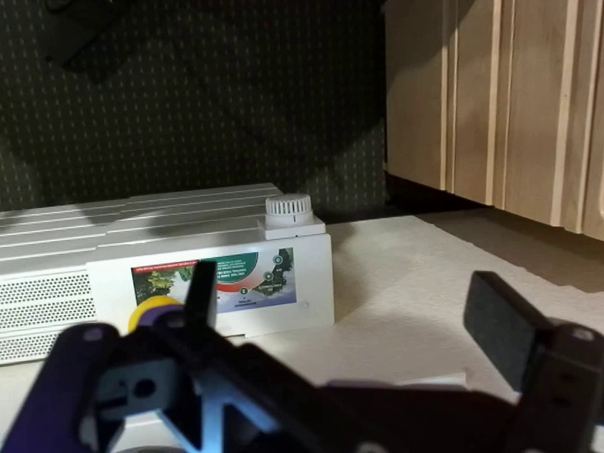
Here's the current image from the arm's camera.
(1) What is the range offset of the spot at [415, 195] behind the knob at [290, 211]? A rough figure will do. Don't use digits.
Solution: Sixty-four centimetres
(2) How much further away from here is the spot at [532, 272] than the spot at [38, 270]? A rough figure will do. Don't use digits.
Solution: Twenty-two centimetres
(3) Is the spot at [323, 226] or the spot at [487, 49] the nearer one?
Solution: The spot at [323, 226]
